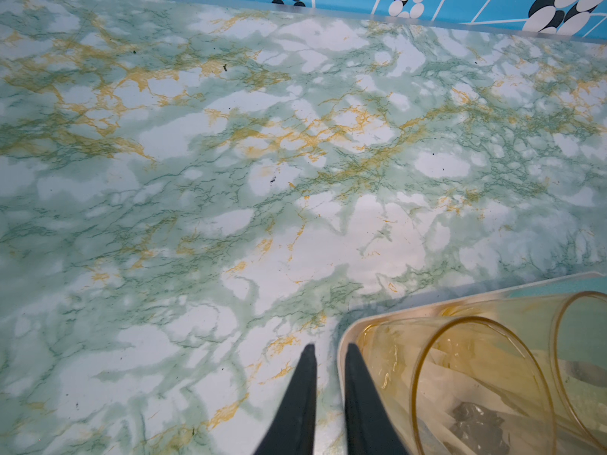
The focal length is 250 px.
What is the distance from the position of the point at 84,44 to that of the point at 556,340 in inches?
20.35

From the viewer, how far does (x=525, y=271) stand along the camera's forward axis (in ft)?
1.02

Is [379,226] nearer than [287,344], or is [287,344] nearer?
[287,344]

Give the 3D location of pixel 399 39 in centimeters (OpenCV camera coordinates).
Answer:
(15.7, -28.7, 38.8)

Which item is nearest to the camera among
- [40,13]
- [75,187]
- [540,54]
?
[75,187]

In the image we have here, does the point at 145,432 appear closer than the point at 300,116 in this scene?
Yes

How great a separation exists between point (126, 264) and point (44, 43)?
10.49 inches

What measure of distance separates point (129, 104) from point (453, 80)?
1.494ft

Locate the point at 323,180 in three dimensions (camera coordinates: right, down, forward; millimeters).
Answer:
(26, -55, 310)

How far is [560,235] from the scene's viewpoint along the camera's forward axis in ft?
1.08

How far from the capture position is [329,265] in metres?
0.29

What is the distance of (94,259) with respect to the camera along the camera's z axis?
0.860 ft

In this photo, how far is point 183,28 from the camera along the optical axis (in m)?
0.34

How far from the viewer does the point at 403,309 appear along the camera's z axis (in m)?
0.28

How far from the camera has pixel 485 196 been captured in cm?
33.2

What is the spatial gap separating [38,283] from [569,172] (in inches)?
26.60

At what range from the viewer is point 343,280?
0.28m

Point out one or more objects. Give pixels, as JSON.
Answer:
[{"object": "tall amber glass", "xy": [482, 386]}]
